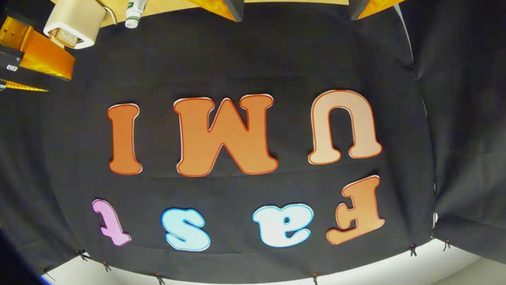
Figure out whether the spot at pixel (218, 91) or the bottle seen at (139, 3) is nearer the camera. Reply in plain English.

Looks like the bottle seen at (139, 3).

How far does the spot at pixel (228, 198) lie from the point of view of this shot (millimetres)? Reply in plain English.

It's roughly 800 mm from the lens.

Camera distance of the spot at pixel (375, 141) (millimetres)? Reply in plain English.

Somewhere near 820 mm.

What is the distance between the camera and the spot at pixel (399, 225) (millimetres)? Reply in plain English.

Its depth is about 870 mm.

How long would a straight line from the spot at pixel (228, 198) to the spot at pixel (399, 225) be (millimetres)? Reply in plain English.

That's roughly 830 mm.

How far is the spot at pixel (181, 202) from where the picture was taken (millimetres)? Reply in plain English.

That's 790 mm.

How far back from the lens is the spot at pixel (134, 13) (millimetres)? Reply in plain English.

Estimated at 437 mm.

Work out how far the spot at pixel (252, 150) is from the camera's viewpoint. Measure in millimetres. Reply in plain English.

It's roughly 786 mm from the lens.

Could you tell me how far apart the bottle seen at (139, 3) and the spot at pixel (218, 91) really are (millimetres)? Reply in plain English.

About 432 mm apart.

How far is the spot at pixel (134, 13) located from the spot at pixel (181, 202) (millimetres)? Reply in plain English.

It's about 713 mm.

